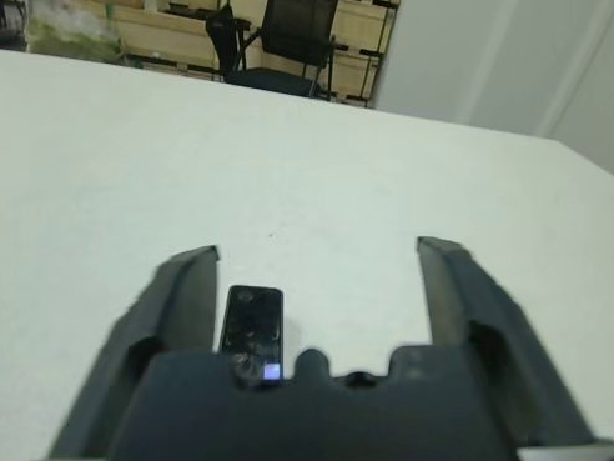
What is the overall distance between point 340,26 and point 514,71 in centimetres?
103.7

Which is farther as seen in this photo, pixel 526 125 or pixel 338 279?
pixel 526 125

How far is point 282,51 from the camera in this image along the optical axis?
2.06 meters

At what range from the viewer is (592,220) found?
38.6 cm

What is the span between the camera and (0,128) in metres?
0.34

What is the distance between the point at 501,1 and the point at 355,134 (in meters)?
2.12

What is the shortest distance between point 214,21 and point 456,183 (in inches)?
75.11

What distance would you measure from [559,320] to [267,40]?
2.13 meters

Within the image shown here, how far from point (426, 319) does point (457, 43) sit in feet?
7.79

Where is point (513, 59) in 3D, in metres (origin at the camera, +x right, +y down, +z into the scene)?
(1.164, -0.959, 2.137)

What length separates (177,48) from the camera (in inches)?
92.76

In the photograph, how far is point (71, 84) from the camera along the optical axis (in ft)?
1.55

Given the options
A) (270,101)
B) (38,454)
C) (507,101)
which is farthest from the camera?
(507,101)

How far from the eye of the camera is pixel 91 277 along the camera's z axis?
0.645 feet

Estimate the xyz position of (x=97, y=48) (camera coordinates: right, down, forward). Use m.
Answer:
(-1.122, -0.974, 2.127)

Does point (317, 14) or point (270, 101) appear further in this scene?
point (317, 14)

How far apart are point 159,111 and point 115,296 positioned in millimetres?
308

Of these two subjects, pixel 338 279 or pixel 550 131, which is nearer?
pixel 338 279

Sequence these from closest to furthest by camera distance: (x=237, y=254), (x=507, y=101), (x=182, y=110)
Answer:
(x=237, y=254), (x=182, y=110), (x=507, y=101)

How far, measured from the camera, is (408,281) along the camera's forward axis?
9.44 inches

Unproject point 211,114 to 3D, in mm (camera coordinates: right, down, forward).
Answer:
(-114, -137, 463)

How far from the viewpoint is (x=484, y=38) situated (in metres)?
2.12

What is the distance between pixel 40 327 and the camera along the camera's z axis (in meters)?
0.17
